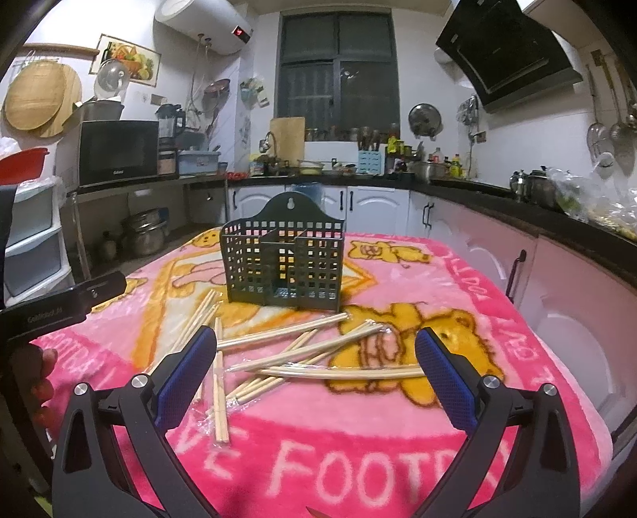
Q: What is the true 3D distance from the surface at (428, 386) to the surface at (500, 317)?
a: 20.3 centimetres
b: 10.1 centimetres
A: a
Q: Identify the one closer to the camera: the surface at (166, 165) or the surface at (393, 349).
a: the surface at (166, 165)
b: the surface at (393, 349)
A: b
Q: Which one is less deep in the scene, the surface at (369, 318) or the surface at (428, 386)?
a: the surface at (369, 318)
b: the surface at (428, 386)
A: b
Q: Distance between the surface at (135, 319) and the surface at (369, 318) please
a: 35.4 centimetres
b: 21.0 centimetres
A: a
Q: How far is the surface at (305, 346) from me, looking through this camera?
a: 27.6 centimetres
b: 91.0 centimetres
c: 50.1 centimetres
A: a
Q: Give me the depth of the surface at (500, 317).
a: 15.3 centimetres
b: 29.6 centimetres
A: b
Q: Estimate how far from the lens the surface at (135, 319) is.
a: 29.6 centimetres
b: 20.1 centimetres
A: a
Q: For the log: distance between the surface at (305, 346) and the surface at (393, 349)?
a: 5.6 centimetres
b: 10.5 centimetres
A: b
